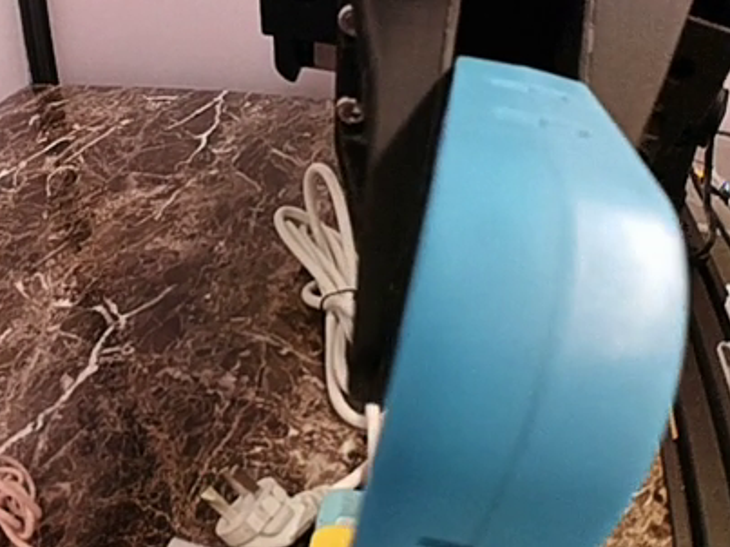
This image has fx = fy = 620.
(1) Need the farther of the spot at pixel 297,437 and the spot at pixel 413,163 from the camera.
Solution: the spot at pixel 297,437
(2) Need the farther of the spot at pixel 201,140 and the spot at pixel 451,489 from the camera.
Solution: the spot at pixel 201,140
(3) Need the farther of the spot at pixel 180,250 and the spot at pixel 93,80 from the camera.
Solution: the spot at pixel 93,80
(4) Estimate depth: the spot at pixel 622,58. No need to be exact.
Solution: 8 centimetres
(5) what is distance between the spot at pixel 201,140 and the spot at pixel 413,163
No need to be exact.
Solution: 55 centimetres
